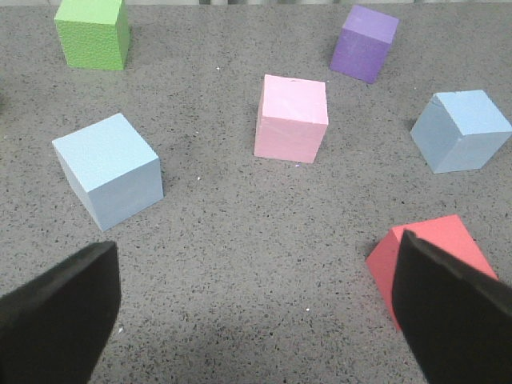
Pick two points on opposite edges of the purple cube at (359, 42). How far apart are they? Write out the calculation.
Actual span ~ 5.9 cm
Opposite edges: (340, 35), (387, 52)
Span in pixels = sqrt((387 - 340)**2 + (52 - 35)**2) = 50 px
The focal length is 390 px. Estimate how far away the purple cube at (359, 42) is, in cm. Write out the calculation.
Distance = focal length * actual span / span in pixels = 390 * 5.9 / 50 = 46.0 cm
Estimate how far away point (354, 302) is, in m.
0.325
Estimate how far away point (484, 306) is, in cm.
7.0
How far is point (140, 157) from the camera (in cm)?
31.1
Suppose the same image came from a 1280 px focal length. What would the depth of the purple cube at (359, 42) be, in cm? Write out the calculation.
Distance = focal length * actual span / span in pixels = 1280 * 5.9 / 50 = 151.0 cm
